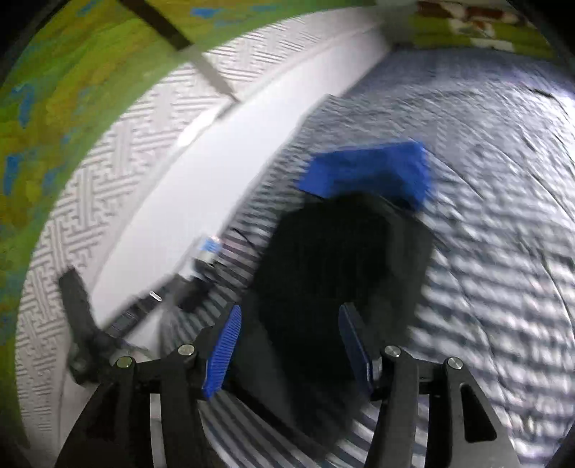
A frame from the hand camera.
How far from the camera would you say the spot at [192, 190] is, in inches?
19.4 inches

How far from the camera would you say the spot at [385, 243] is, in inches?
8.3 inches

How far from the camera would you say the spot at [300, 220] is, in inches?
11.8 inches

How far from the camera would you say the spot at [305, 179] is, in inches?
15.2 inches

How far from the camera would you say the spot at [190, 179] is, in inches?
19.0 inches

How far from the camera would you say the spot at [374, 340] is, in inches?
3.1 inches

